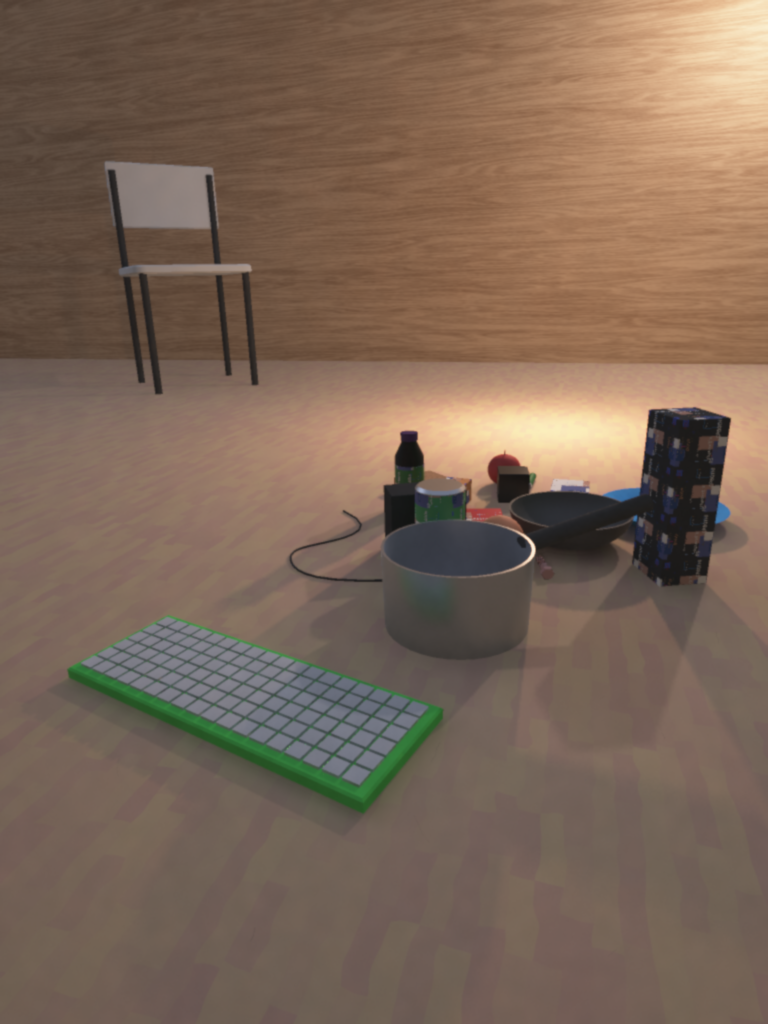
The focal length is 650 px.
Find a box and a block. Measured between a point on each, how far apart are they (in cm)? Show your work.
Box: at (680, 494), depth: about 79.0 cm
Block: at (512, 482), depth: about 114.4 cm
Offset across the image: about 13.7 cm
Depth offset = 114.4 - 79.0 = 35.4 cm
Total distance = sqrt(offset across the image^2 + depth offset^2) = sqrt(13.7^2 + 35.4^2) = 38.0 cm
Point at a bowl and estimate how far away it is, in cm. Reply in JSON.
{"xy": [564, 509], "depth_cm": 104.7}
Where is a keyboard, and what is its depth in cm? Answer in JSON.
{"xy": [265, 707], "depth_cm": 58.3}
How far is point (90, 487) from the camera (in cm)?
131.3
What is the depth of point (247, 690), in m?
0.61
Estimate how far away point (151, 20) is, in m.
3.14
